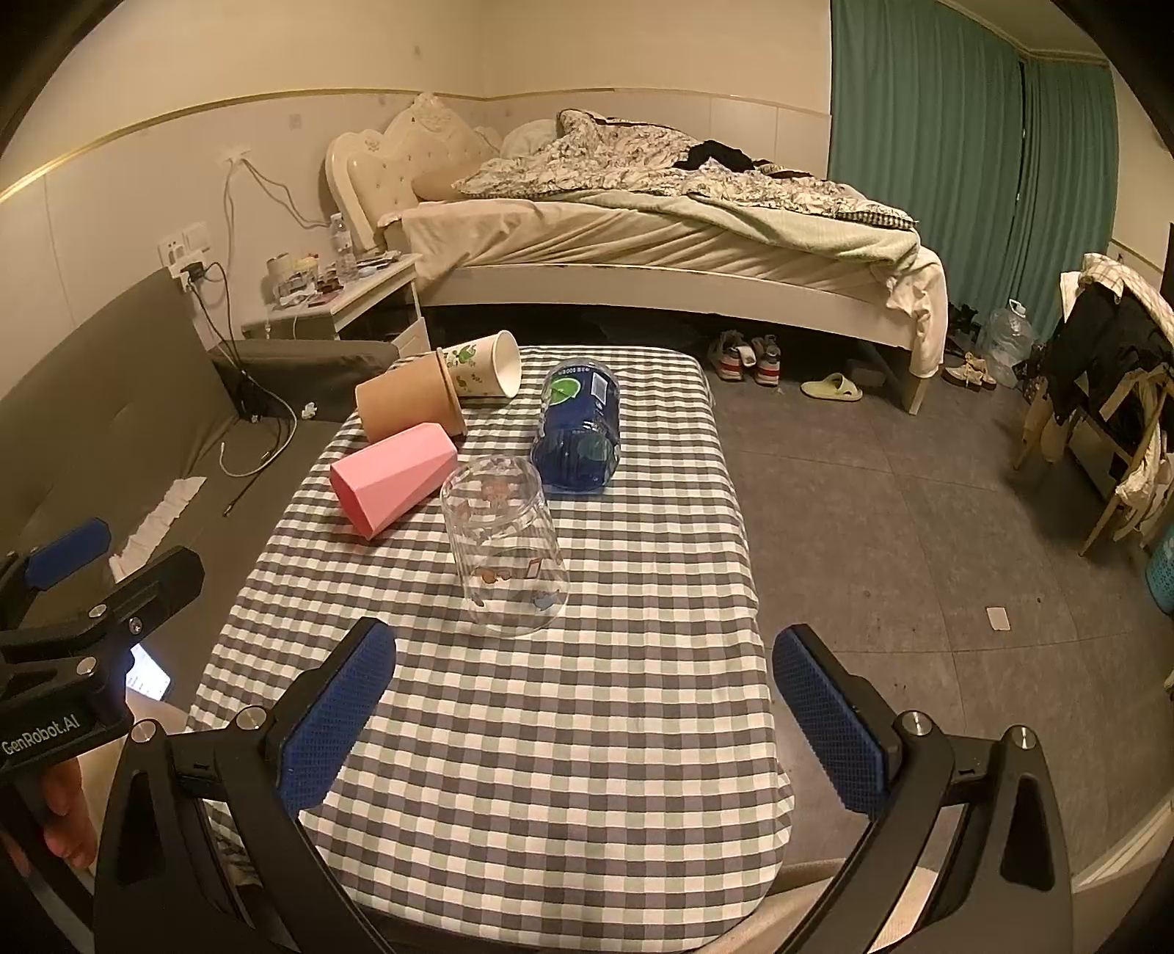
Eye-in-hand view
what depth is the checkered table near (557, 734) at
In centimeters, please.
The depth is 22.5cm.
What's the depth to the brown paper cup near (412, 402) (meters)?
I'd say 0.360m.
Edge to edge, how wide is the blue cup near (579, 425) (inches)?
About 2.5in across.
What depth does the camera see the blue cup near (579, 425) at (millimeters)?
About 328mm.
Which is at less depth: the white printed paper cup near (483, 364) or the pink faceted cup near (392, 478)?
It looks like the pink faceted cup is nearer.
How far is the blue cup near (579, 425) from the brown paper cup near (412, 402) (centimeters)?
I'd say 14.9cm.
